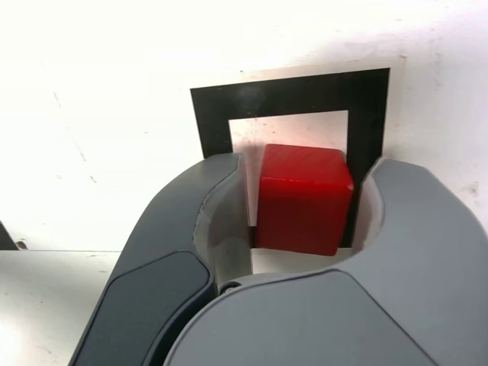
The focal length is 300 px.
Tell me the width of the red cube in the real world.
3.8cm

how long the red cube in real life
5.4cm

